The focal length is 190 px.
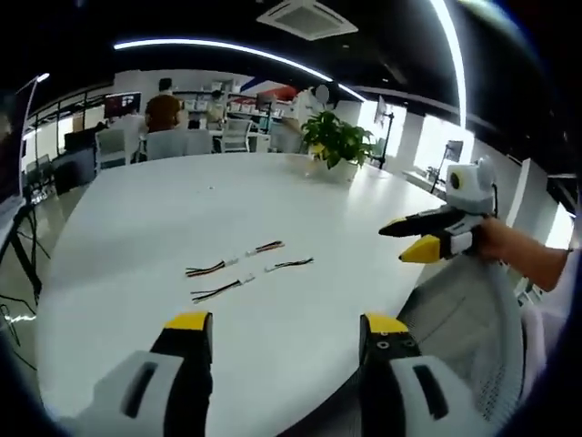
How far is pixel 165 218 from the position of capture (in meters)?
0.385

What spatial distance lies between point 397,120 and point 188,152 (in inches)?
227.23

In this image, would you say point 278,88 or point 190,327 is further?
point 278,88

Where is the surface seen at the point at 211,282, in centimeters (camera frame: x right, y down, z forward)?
(-12.0, 8.6, 26.6)

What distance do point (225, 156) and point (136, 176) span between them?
0.568 meters

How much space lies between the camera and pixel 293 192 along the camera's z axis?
0.663 meters

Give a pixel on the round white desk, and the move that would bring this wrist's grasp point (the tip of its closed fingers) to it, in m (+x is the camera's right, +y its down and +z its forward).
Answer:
(182,208), offset (-0.276, -0.095, 0.313)

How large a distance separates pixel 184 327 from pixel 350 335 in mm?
223

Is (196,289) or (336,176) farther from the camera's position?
(336,176)

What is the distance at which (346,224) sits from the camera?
1.706 feet

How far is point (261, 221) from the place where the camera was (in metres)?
0.451

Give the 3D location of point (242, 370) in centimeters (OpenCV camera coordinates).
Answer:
(-5.3, 15.9, 16.2)

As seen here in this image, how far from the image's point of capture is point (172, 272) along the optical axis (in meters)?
0.261

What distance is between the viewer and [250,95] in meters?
4.939

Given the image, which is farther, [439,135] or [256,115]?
[256,115]

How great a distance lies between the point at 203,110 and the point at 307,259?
20.028ft

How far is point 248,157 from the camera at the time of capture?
1105 mm

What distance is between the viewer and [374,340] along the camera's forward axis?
7.5cm
